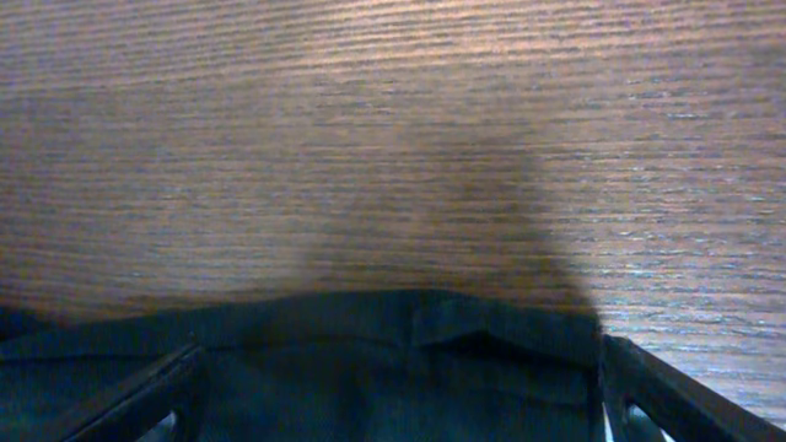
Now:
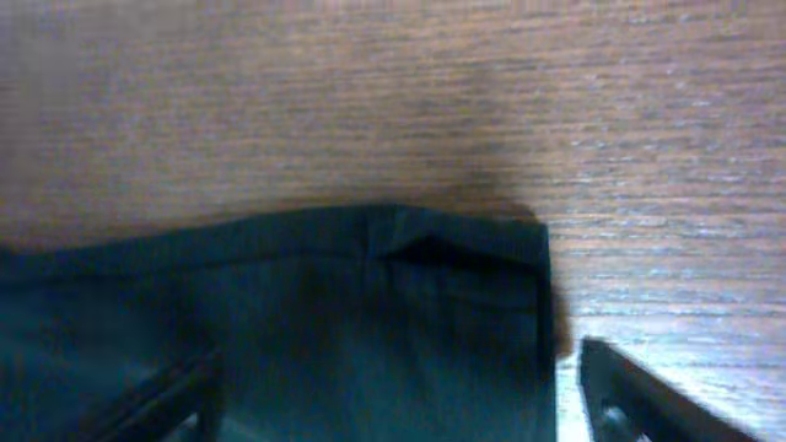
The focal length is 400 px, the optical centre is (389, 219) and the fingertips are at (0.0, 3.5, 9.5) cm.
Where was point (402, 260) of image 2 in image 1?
[445, 351]
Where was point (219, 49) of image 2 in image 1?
[265, 127]
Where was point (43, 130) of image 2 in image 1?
[84, 198]
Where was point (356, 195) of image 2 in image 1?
[397, 277]
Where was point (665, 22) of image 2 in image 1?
[712, 118]
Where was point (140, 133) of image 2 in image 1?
[181, 204]
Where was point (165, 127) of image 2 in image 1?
[207, 199]
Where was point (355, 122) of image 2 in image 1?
[399, 203]
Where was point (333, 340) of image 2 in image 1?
[368, 429]
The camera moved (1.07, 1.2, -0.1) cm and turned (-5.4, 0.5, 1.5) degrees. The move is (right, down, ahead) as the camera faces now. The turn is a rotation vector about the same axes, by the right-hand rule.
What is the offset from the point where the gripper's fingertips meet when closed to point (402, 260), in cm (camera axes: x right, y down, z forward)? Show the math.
Match in image 1: (445, 351)
Lens distortion: small
Without the rotation = (445, 351) rotated by (5.4, -0.5, -1.5) degrees = (443, 309)
Disparity in y = 309 - 260 = 49 px
Pixels from centre = 309 - 219 = 90 px
Depth = (focal length × move down - pixels from centre × move ahead) / disparity = (400 × 1.2 - 90 × (-0.1)) / 49 = (480 - (-9)) / 49 = 489 / 49 = 10.0 cm
Right of the camera = (x - centre x) × depth / focal length = (402 - 389) × 10.0 / 400 = 0.3 cm
Down from the camera = (y - centre y) × depth / focal length = (260 - 219) × 10.0 / 400 = 1.0 cm
From the fingertips = (right, down, depth) - fingertips = (0.3, 1.0, 10.0) - (0.0, 3.5, 9.5) = (0.3, -2.5, 0.5) cm
Between the fingers? no
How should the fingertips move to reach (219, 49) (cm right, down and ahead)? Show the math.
Match in image 1: (265, 127)
Lens distortion: small
Without the rotation = (265, 127) rotated by (5.4, -0.5, -1.5) degrees = (255, 89)
Disparity in y = 89 - 49 = 40 px
Pixels from centre = 89 - 219 = -130 px
Depth = (focal length × move down - pixels from centre × move ahead) / disparity = (400 × 1.2 - (-130) × (-0.1)) / 40 = (480 - 13) / 40 = 467 / 40 = 11.7 cm
Right of the camera = (x - centre x) × depth / focal length = (219 - 389) × 11.7 / 400 = -5.0 cm
Down from the camera = (y - centre y) × depth / focal length = (49 - 219) × 11.7 / 400 = -5.0 cm
From the fingertips = (right, down, depth) - fingertips = (-5.0, -5.0, 11.7) - (0.0, 3.5, 9.5) = (-5.0, -8.5, 2.2) cm
Between the fingers? no
